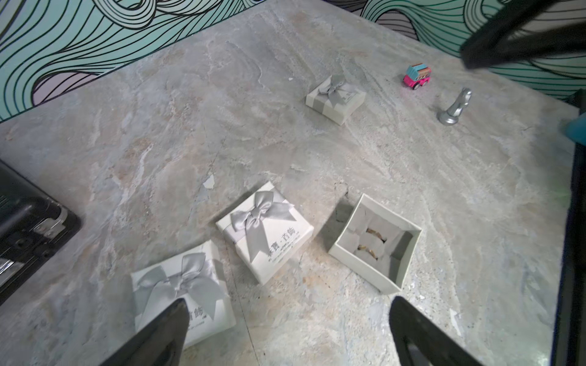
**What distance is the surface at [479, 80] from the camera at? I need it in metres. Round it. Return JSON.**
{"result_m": 0.42}

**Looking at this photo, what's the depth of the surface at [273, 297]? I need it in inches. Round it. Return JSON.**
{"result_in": 9}

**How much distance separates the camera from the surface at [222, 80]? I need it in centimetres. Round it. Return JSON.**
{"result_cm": 39}

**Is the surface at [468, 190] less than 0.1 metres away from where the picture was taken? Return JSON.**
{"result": false}

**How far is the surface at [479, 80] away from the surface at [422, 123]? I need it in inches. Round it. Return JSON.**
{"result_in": 8}

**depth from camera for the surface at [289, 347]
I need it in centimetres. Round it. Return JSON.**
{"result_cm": 20}

